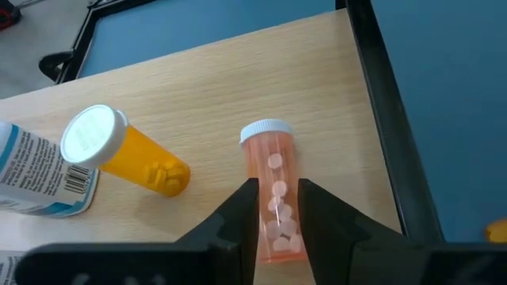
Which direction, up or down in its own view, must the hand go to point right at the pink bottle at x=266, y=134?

up

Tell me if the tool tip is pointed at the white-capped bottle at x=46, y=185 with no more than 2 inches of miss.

no

